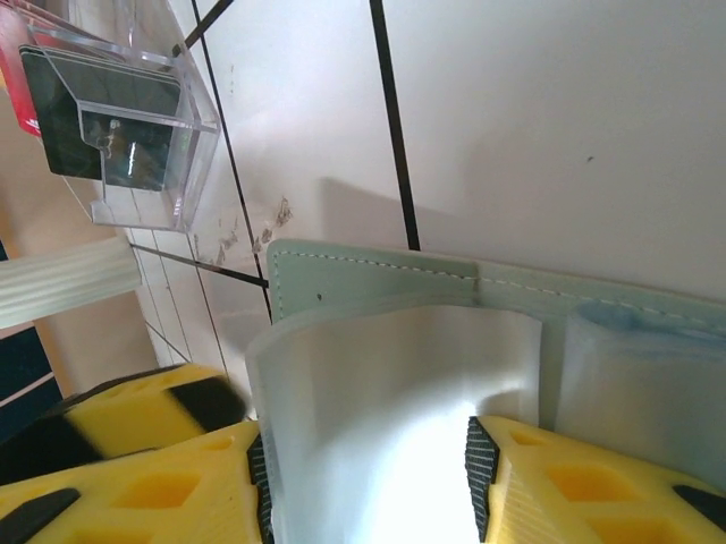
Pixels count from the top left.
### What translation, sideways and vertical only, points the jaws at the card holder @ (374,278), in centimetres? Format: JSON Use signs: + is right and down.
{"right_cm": 0.1, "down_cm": -2.2}

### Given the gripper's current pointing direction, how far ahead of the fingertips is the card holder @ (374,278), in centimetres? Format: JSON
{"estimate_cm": 3.3}

